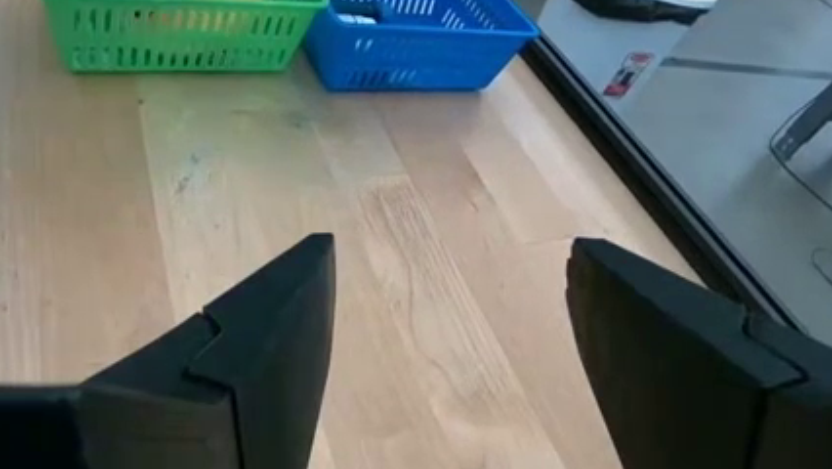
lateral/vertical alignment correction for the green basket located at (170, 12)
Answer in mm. left: 126 mm, up: 7 mm
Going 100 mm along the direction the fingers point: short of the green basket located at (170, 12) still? yep
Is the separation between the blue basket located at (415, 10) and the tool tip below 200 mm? nope
